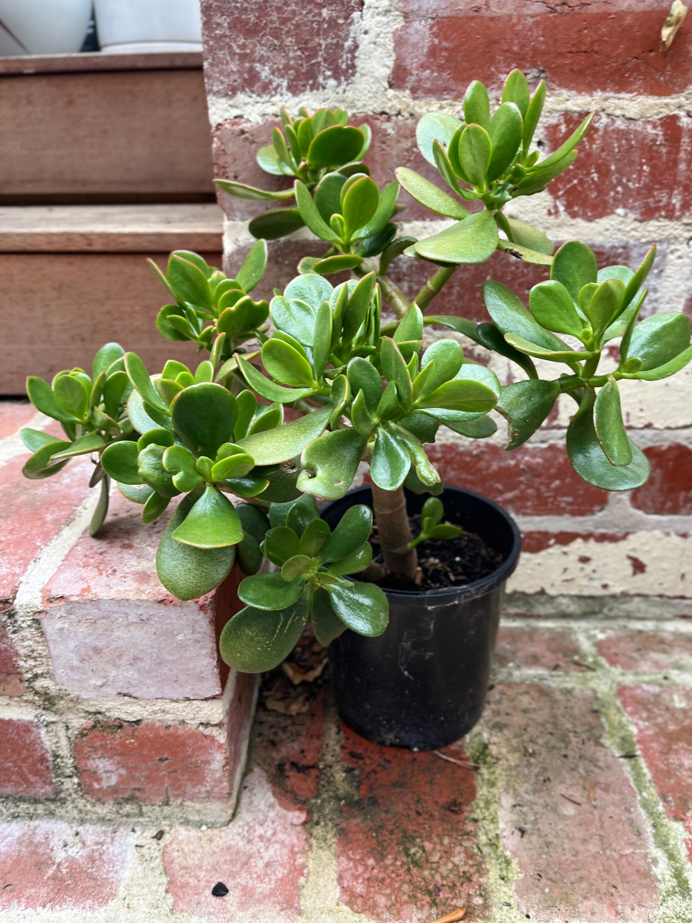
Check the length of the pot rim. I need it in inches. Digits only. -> 5.4
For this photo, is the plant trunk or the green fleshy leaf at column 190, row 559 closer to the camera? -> green fleshy leaf
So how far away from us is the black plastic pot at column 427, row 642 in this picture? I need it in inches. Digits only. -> 24.7
